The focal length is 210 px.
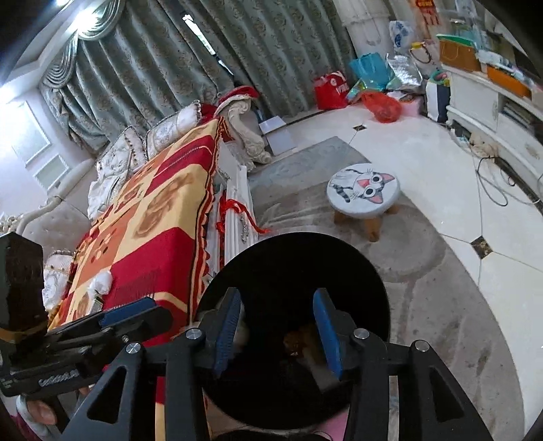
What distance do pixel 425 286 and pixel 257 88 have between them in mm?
2011

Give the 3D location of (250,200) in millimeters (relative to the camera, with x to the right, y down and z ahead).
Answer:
(-109, -198, 1013)

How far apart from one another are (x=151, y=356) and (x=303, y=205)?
944 mm

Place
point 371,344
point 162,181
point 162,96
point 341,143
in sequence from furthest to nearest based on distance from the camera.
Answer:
point 162,96 → point 341,143 → point 162,181 → point 371,344

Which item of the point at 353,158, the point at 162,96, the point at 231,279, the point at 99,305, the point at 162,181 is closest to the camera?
the point at 231,279

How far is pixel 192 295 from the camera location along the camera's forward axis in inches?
11.59

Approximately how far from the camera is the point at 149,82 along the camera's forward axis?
3.929 feet

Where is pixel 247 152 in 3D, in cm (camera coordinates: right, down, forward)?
(-16.5, -57.7, 127.5)

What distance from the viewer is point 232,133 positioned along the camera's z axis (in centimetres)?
114.8

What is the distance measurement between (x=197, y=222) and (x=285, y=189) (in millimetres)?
764

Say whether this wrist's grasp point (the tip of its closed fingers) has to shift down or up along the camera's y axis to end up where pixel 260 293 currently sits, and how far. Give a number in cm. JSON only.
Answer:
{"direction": "down", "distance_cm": 3.3}

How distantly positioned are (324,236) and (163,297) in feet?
0.708

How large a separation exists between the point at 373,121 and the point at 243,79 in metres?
1.193

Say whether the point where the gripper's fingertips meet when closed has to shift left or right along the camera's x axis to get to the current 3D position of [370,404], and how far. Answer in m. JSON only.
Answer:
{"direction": "right", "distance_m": 0.029}

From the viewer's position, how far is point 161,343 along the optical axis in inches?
7.96

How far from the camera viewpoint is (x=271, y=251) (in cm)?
24.7

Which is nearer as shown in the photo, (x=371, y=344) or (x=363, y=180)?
(x=371, y=344)

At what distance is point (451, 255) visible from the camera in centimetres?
52.9

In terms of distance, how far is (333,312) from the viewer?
3.87 inches

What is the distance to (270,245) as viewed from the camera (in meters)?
0.242

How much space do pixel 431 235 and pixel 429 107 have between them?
1172 millimetres

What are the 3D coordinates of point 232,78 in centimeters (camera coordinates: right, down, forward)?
(-36.4, -146.6, 143.5)

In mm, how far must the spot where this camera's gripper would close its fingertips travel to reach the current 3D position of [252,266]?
128

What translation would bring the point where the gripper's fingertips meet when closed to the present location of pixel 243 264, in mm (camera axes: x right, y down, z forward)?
(-37, -8, 121)

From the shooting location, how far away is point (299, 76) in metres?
1.537

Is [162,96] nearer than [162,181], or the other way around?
[162,181]

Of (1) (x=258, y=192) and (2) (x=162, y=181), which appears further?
(1) (x=258, y=192)
